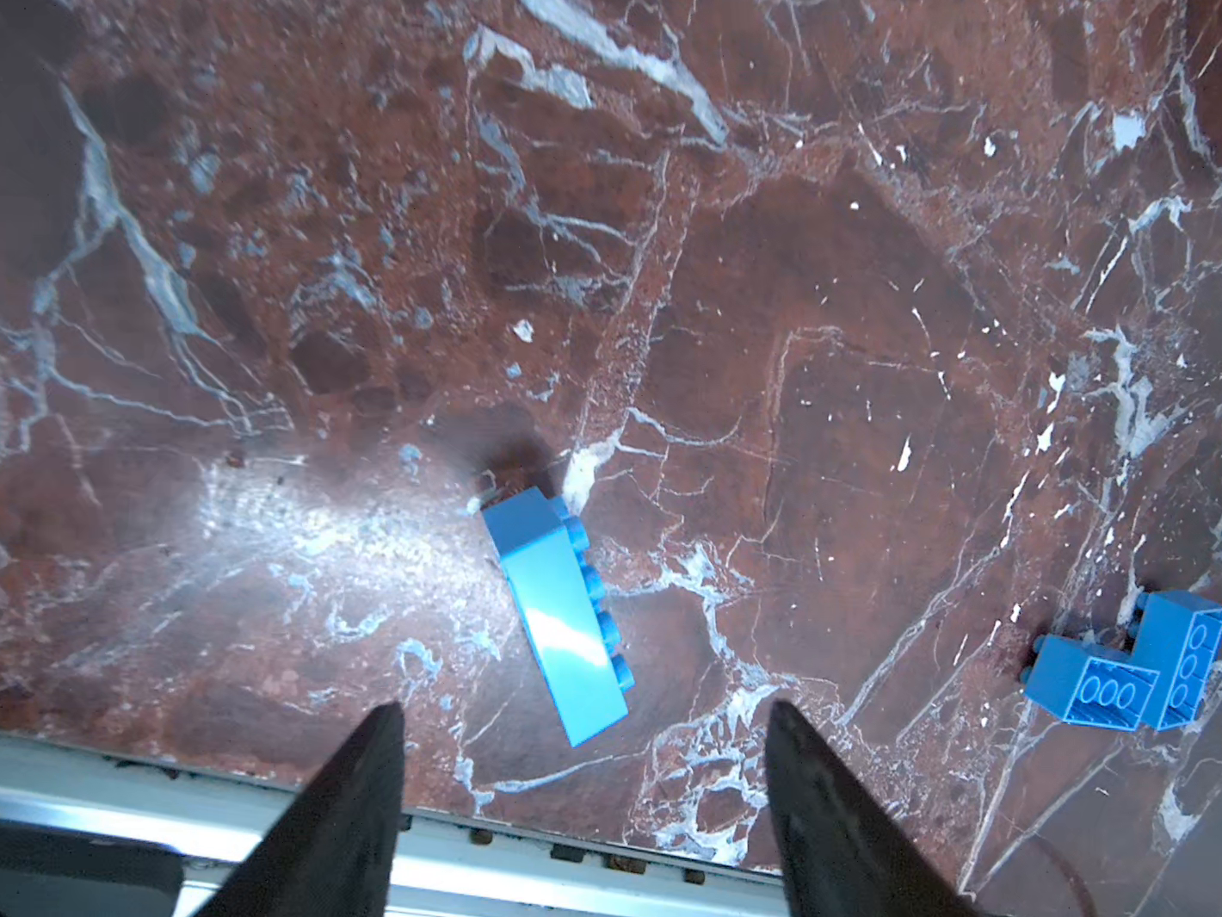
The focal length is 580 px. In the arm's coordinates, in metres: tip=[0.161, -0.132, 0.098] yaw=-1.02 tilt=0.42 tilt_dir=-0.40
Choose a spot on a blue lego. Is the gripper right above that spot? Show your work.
Blue lego: at (541, 539)
Where the gripper would land: (484, 542)
Gap right in the image ≈ 0.013 m
Gap up in the image ≈ 0.004 m
Image right, in the arm's axes = (cos(yaw), sin(yaw)) = (cos(-1.02), sin(-1.02)) = (0.523, -0.852)
Image up, in the arm's axes = (-sin(yaw), cos(yaw)) = (0.852, 0.523)
Move = gap right × image right + gap up × image up = 0.013 × (0.523, -0.852) + 0.004 × (0.852, 0.523) = (0.010, -0.009) m
Goal = tip + move = (0.161, -0.132) + (0.010, -0.009) = (0.171, -0.141) m
Distance to move = √(0.010² + (-0.009)²) = 0.013 m
Lined up (within 0.02 m)? 0.013 < 0.02, so yes
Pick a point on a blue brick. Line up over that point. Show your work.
Blue brick: at (1086, 682)
Where the gripper would land: (484, 542)
Gap right in the image ≈ 0.280 m
Gap up in the image ≈ -0.109 m
Image right, in the arm's axes = (cos(yaw), sin(yaw)) = (cos(-1.02), sin(-1.02)) = (0.523, -0.852)
Image up, in the arm's axes = (-sin(yaw), cos(yaw)) = (0.852, 0.523)
Move = gap right × image right + gap up × image up = 0.280 × (0.523, -0.852) + (-0.109) × (0.852, 0.523) = (0.054, -0.296) m
Goal = tip + move = (0.161, -0.132) + (0.054, -0.296) = (0.215, -0.428) m
Distance to move = √(0.054² + (-0.296)²) = 0.301 m
Lined up before moving (within 0.02 m)? 0.301 ≥ 0.02, so no
